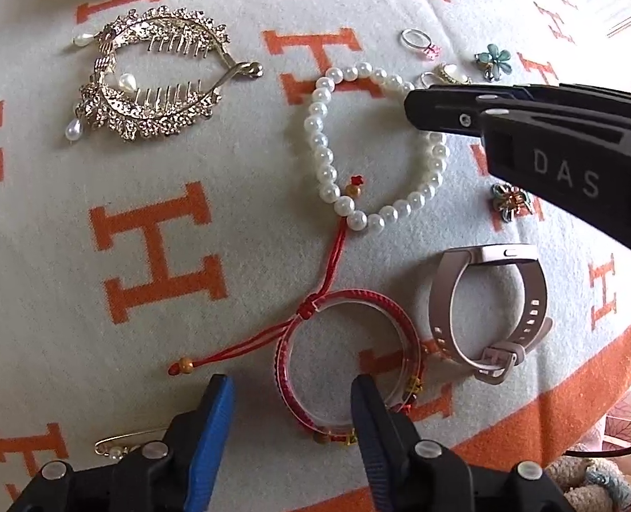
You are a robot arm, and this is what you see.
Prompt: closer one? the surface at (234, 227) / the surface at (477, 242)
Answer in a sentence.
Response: Comparing the surface at (234, 227) with the surface at (477, 242), the nearer to the camera is the surface at (234, 227).

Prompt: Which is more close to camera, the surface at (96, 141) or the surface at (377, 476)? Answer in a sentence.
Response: Comparing the surface at (96, 141) with the surface at (377, 476), the nearer to the camera is the surface at (377, 476).

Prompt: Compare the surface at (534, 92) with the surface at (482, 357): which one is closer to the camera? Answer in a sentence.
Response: Depth-wise, of the surface at (534, 92) and the surface at (482, 357), the nearer is the surface at (534, 92).

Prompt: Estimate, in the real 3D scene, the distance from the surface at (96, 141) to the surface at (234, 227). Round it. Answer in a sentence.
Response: The segment joining the surface at (96, 141) and the surface at (234, 227) has a length of 3 inches.

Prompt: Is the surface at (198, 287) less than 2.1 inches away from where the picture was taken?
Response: No.

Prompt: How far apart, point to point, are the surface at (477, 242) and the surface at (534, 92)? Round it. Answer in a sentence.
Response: The surface at (477, 242) and the surface at (534, 92) sit about 3 inches from each other.

